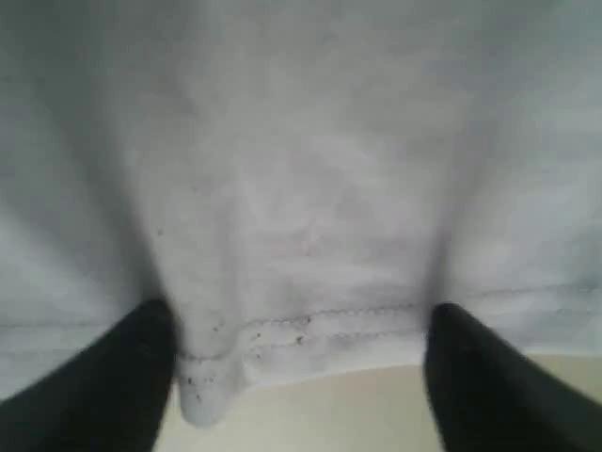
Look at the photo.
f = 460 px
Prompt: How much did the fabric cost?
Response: Can't tell from the photo.

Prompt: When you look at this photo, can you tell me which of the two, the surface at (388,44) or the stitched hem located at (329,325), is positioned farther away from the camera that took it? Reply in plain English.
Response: The stitched hem located at (329,325) sits farther back.

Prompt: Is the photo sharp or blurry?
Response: The photo is blurry, with soft detail throughout.

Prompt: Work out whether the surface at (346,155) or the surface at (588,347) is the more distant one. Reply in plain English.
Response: That would be the surface at (588,347).

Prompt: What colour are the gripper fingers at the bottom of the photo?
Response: The gripper fingers are black.

